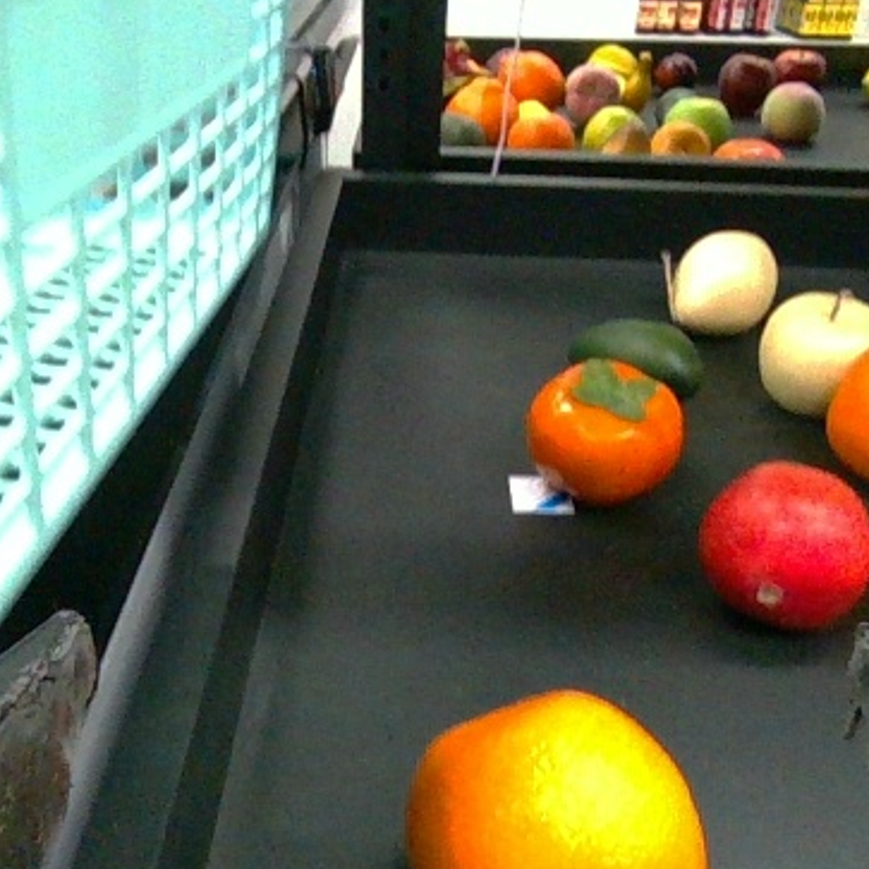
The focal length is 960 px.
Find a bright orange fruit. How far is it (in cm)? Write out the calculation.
Pixel: (554, 815)
Edge pixels: (408, 806), (700, 820)
Apparent size = √((700 - 408)² + (820 - 806)²) = 292 px
Real size ≈ 10.0 cm
Distance from the camera = focal length × real size / apparent size = 960 × 10.0 / 292 = 32.9 cm
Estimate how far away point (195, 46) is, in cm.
34.2
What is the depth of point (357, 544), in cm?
55.7
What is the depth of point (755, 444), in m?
0.658
